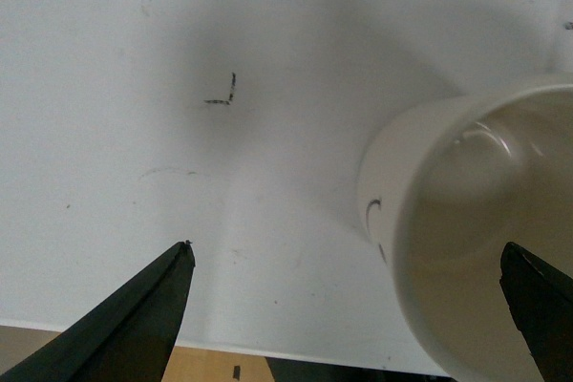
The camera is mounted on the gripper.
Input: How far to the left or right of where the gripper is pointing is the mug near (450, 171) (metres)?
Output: 0.062 metres right
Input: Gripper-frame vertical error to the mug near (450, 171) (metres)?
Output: 0.028 metres down
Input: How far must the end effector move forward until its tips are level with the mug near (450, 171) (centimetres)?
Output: 7.9 centimetres
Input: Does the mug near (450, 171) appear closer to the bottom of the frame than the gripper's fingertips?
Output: no
